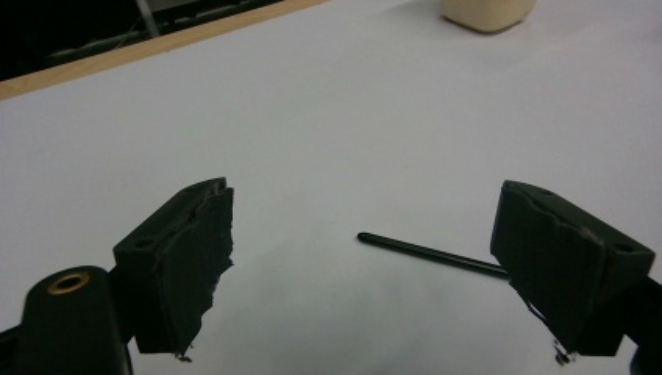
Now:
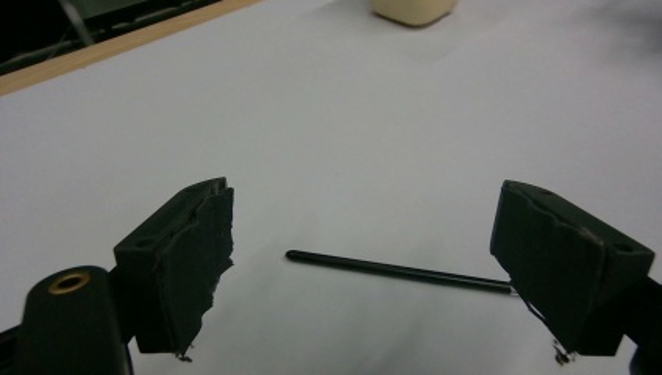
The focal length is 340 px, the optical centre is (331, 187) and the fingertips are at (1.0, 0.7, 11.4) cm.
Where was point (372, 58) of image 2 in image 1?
[441, 61]
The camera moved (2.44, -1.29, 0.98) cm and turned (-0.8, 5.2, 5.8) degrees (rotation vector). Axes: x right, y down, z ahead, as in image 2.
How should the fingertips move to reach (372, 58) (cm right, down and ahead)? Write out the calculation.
In image 1: (441, 61)
Lens distortion: small
With the camera's turn undone = (441, 61) rotated by (0.8, -5.2, -5.8) degrees = (395, 50)
Parallax in x = 395 − 372 = 23 px
Pixels from centre = 395 − 331 = 64 px
Depth = (focal length × move right − pixels from centre × move ahead) / parallax = (340 × 2.44 − 64 × 0.98) / 23 = (829.6 − 62.72) / 23 = 766.88 / 23 = 33.3 cm
Right of the camera = (x − centre x) × depth / focal length = (372 − 331) × 33.3 / 340 = 4.0 cm
Down from the camera = (y − centre y) × depth / focal length = (58 − 187) × 33.3 / 340 = -12.6 cm
Offset = (right, down, depth) − fingertips = (4.0, -12.6, 33.3) − (1.0, 0.7, 11.4) = (3.0, -13.3, 21.9) cm
Is that point where the fingertips would close? no
